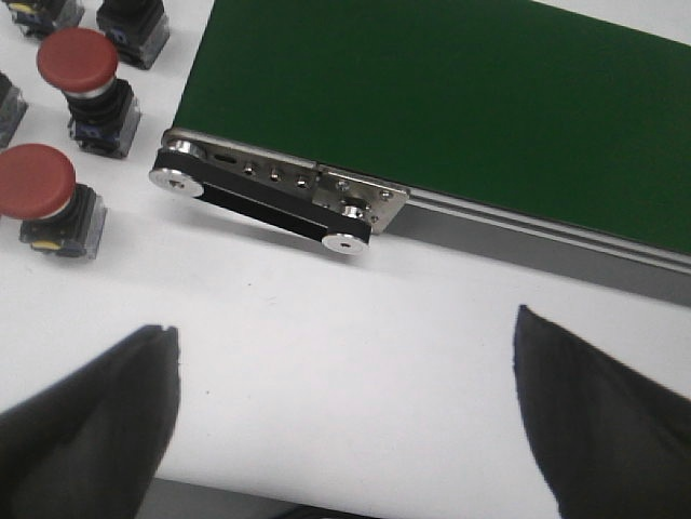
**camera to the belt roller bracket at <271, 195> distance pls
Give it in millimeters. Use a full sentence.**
In this image, the depth of the belt roller bracket at <271, 195> is roughly 280 millimeters.

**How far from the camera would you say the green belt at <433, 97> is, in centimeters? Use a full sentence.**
Along the camera's viewing axis, the green belt at <433, 97> is 30.5 centimeters out.

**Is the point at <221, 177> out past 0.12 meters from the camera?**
Yes

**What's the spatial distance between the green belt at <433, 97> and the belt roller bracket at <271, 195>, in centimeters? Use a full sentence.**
The distance of the green belt at <433, 97> from the belt roller bracket at <271, 195> is about 10.9 centimeters.

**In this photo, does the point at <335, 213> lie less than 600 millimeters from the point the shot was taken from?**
Yes

